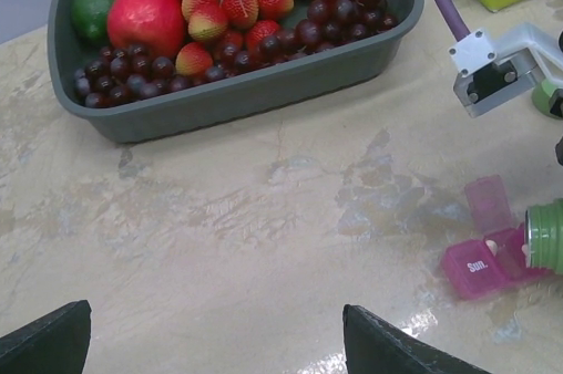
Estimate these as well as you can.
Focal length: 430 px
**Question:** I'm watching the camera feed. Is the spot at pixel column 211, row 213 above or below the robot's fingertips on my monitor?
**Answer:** above

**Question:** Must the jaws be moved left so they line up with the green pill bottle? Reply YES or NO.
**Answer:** NO

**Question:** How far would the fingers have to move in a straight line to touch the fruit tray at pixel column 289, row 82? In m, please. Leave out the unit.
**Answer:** 0.296

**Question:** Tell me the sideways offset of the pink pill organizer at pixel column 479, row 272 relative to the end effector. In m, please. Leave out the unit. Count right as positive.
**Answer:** +0.178

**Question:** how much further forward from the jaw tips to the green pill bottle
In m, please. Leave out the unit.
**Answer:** 0.099

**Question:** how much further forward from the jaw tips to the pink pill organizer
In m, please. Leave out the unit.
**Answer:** 0.102

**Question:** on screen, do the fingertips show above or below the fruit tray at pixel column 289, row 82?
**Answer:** below

